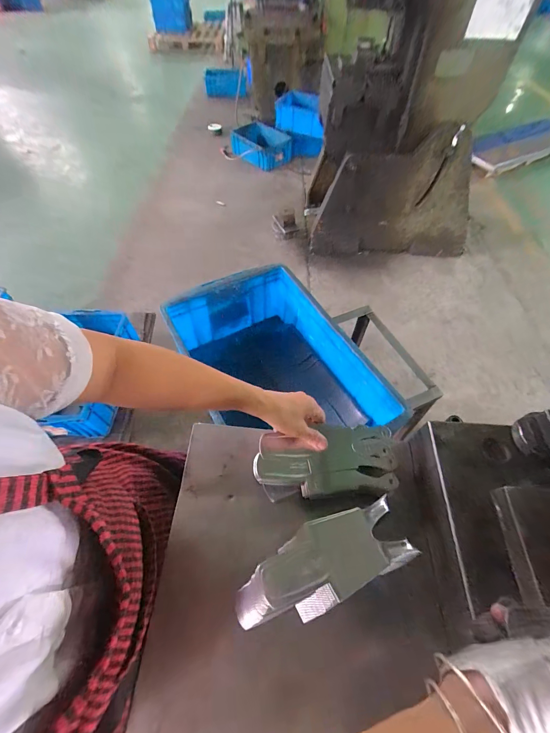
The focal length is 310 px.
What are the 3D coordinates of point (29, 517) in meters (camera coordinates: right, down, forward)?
(-0.161, 0.099, 0.200)

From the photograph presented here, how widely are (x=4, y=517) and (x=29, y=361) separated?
4.06 inches

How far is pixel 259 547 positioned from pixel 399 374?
44.35 inches

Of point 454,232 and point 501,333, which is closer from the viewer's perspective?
point 501,333

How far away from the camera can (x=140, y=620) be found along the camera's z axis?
33.3 centimetres

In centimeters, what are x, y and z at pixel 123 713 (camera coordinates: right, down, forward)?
(-15.7, 36.0, 31.7)

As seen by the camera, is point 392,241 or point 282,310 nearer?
point 282,310

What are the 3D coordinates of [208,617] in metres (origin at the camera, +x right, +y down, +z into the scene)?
(-0.081, 0.306, 0.372)

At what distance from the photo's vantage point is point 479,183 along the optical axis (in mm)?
2208

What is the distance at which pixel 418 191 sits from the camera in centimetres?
157.1

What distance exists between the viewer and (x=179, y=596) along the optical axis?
1.249 ft

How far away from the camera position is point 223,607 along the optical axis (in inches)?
14.84

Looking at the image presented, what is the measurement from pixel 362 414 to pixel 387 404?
10.0 centimetres

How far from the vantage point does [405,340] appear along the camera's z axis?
1.497 meters

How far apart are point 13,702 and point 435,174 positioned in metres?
1.995

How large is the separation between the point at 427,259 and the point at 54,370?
2.055 metres

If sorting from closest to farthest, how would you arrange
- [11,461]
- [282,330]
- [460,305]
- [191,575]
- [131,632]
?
[11,461] → [131,632] → [191,575] → [282,330] → [460,305]

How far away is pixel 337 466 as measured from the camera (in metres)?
0.432

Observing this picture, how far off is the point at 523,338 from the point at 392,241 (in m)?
0.857

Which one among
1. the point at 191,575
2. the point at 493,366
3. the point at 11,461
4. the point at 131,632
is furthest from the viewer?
the point at 493,366

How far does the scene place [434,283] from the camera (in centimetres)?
173.0

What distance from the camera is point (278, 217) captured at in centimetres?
200.5

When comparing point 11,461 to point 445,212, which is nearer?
point 11,461
